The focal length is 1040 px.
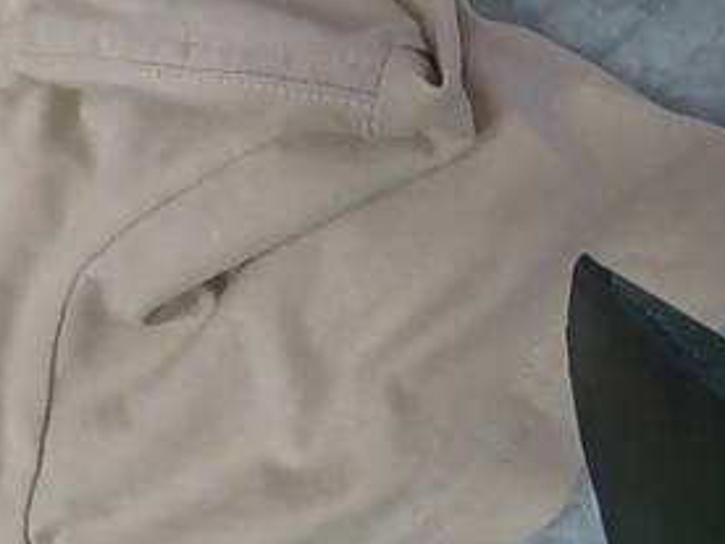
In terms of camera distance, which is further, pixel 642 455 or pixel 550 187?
pixel 550 187

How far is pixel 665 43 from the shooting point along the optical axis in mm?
209

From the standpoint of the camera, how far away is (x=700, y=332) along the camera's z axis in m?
0.118

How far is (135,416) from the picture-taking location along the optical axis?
0.269 m

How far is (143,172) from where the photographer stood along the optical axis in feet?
0.783

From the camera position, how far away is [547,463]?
0.230m

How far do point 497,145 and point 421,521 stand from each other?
0.087m

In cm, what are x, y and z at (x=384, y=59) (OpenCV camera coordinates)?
(0.4, -3.8, 18.4)

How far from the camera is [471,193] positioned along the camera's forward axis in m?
0.222

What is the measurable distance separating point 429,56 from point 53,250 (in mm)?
122

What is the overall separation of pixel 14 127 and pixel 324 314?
96 mm

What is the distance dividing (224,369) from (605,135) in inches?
4.21

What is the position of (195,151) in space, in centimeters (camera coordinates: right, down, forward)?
(-3.7, -2.7, 22.8)

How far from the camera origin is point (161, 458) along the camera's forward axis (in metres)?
0.270

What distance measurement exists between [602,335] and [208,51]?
104 millimetres

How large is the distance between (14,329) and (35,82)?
0.068 metres

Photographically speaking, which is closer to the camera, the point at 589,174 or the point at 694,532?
the point at 694,532

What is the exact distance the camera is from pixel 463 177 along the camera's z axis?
0.220 metres

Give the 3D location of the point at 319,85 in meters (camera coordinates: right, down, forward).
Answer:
(-0.008, -0.034, 0.188)

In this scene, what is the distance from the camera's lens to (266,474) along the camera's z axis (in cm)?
25.8
